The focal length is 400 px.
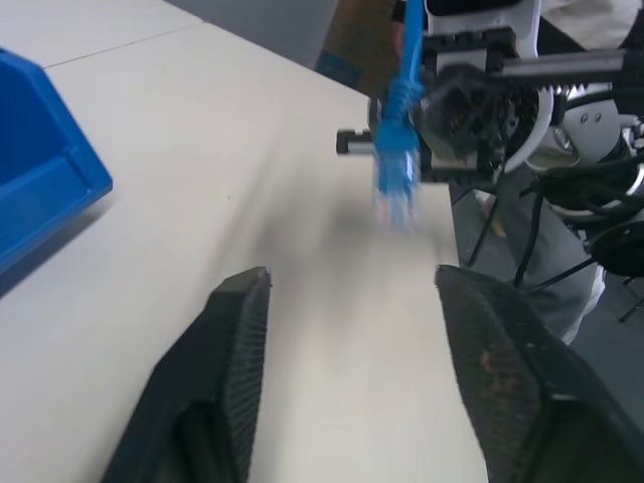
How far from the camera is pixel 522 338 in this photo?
0.065 m

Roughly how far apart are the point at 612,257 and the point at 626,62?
24.8cm

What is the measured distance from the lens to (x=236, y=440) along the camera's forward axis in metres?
0.065

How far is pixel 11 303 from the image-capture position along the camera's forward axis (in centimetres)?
17.8

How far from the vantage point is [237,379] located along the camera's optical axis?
66 mm

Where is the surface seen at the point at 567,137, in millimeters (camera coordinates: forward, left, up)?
(267, -167, 72)

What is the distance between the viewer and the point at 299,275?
26.4 centimetres

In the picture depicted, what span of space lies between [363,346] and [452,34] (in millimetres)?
172

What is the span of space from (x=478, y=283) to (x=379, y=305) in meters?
0.195

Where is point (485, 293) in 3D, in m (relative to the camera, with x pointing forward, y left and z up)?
(0.077, -0.032, -0.010)

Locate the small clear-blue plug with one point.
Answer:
(396, 190)

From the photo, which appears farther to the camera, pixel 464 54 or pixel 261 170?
pixel 261 170

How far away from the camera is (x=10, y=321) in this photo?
0.565ft

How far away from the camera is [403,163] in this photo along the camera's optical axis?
0.348 feet

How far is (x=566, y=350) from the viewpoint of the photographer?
0.209 ft

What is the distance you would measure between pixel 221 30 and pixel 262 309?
2.012ft

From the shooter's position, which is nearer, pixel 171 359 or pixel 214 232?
pixel 171 359

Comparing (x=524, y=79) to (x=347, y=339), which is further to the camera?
(x=347, y=339)
